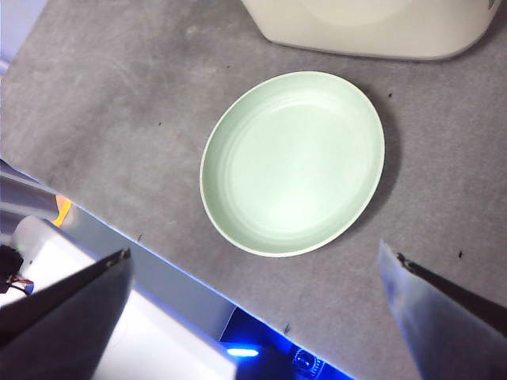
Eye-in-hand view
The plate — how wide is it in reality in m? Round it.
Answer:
0.20m.
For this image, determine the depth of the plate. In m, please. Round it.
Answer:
0.38m.
